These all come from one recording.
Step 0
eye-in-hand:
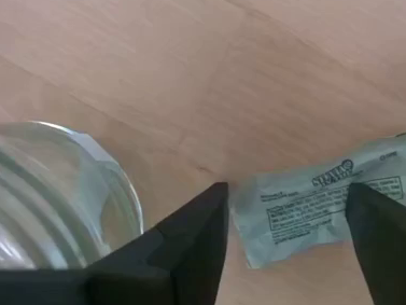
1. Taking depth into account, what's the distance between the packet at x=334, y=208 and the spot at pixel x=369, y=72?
My estimate is 0.040 m.
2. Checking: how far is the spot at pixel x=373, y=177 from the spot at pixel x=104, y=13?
Straight line: 0.085 m.
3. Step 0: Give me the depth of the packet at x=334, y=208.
It's 0.098 m away.
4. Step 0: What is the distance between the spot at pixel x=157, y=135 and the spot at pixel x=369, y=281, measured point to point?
I get 0.069 m.
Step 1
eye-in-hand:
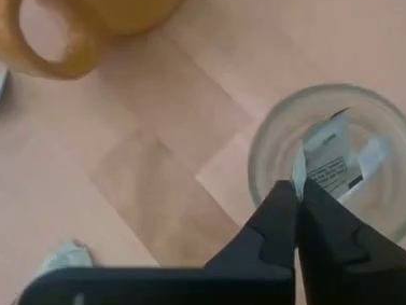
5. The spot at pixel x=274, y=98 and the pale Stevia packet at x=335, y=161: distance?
Looks like 0.081 m.
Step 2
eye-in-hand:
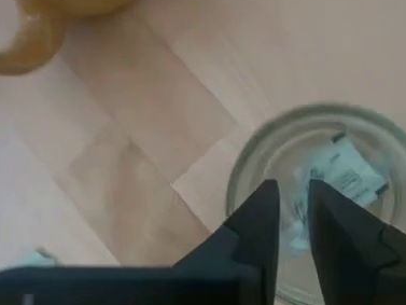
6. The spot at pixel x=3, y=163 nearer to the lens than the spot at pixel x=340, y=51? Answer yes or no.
No.
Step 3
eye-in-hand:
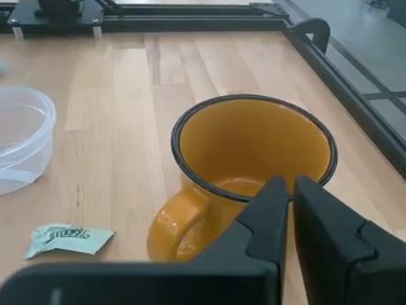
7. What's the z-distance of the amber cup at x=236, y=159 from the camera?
It's roughly 0.295 m from the lens.
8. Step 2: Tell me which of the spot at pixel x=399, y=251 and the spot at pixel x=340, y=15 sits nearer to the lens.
Pretty sure it's the spot at pixel x=399, y=251.
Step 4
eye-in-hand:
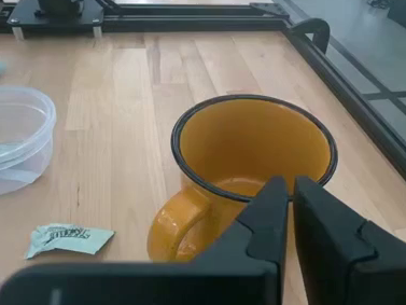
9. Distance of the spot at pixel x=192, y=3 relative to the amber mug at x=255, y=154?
Roughly 0.502 m.
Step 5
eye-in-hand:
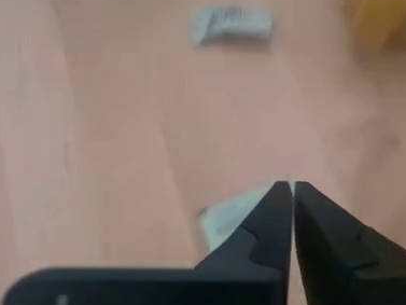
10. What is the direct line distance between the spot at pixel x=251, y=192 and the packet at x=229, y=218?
The distance is about 0.020 m.
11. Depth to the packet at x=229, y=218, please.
About 0.206 m.
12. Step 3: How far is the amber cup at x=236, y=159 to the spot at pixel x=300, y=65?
Approximately 0.293 m.
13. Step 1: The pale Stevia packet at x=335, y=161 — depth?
Roughly 0.119 m.
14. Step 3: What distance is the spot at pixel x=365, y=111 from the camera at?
Close to 0.404 m.
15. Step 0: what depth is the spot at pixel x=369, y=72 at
0.088 m or so.
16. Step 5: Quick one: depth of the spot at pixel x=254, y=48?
Depth: 0.236 m.
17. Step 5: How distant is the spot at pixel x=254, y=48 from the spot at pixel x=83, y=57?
Somewhere around 0.114 m.
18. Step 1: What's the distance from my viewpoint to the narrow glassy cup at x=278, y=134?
The narrow glassy cup at x=278, y=134 sits about 0.147 m away.
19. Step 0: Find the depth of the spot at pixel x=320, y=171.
About 0.095 m from the camera.
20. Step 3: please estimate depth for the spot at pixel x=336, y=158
Estimated at 0.220 m.
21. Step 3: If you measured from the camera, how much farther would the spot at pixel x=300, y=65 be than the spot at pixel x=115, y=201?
0.203 m more distance.
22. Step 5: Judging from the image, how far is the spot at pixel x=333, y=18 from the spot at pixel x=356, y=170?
Close to 0.113 m.
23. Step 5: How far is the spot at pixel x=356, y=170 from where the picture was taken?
The camera is 0.207 m from the spot at pixel x=356, y=170.
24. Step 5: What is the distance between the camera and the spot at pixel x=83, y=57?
I'd say 0.244 m.
